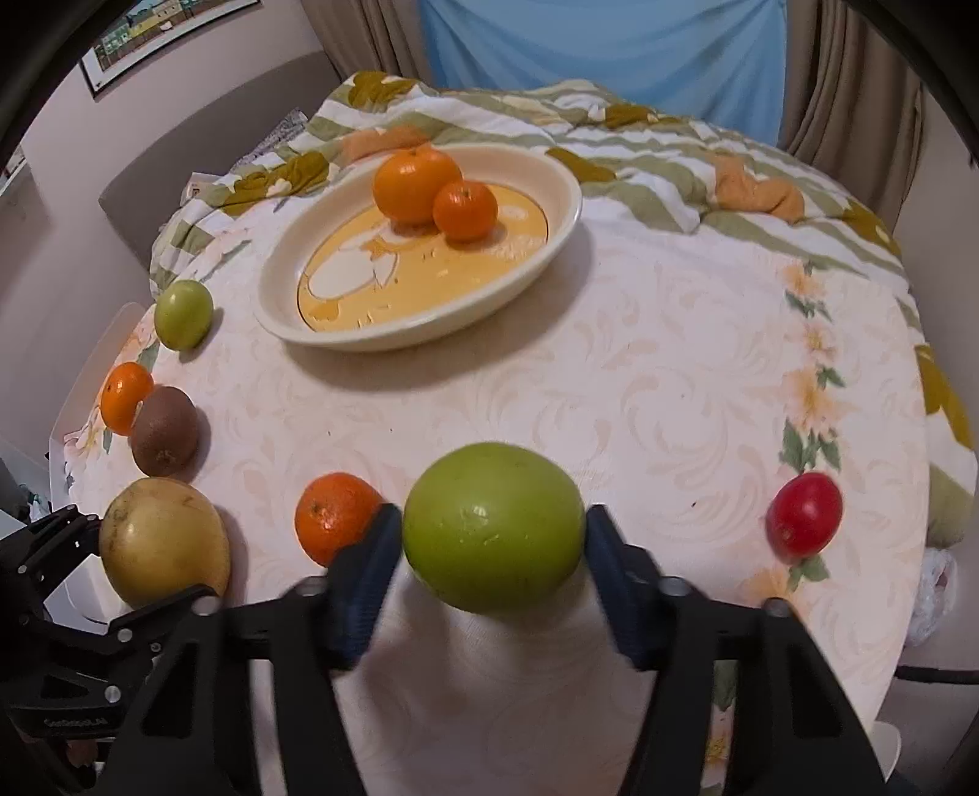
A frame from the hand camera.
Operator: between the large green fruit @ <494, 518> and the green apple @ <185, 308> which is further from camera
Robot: The green apple.
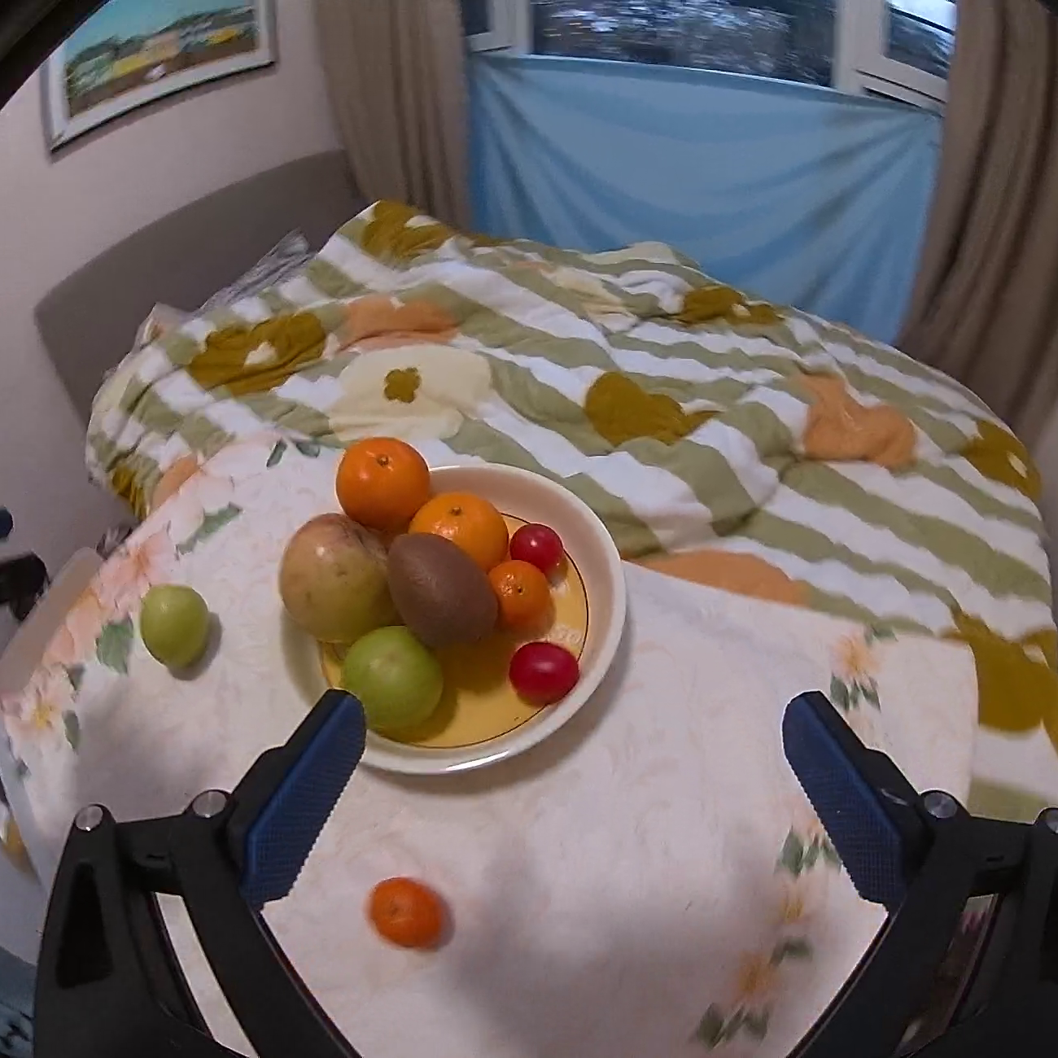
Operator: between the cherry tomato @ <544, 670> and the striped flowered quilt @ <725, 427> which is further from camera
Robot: The striped flowered quilt.
